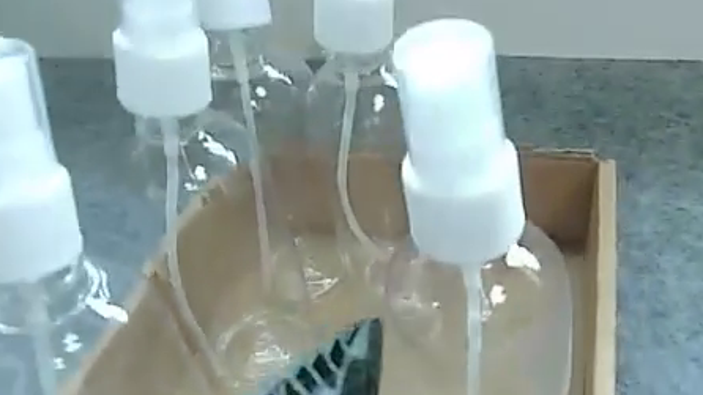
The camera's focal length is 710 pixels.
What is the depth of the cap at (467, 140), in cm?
13.8
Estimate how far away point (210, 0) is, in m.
0.204
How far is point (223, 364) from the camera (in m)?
0.251
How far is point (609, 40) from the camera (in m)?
0.390
